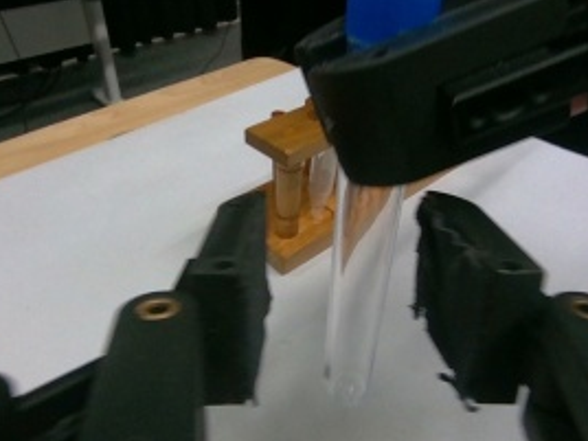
With the point at column 88, row 152 set to zero depth, the point at column 40, row 66 sits at 160.0 cm.
